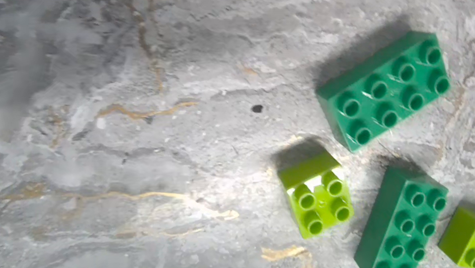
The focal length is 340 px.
[INFO] the dark-green rectangular plastic brick located at (370, 97) long side: 2.4 inches
[INFO] the dark-green rectangular plastic brick located at (370, 97) real width: 1.3 inches
